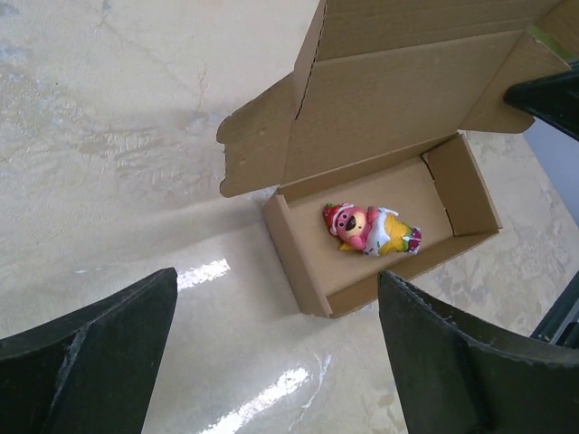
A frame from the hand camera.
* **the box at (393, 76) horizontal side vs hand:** right
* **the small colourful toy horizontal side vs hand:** right
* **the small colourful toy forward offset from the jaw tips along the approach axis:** 3.8 inches
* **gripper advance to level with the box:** 4.5 inches
